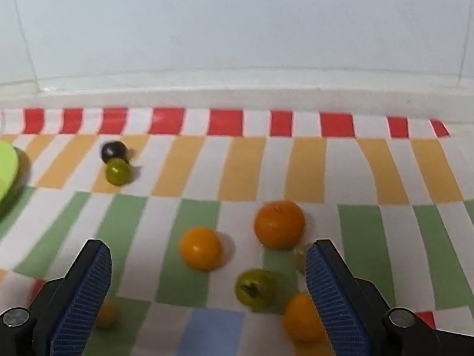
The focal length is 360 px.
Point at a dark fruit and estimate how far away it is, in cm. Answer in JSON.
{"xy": [113, 150], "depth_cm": 38.9}
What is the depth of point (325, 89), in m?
0.418
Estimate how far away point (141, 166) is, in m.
0.393
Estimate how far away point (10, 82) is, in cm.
49.8
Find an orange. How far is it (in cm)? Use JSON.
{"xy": [279, 222], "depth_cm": 27.0}
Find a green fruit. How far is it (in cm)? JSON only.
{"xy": [256, 286], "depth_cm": 23.1}
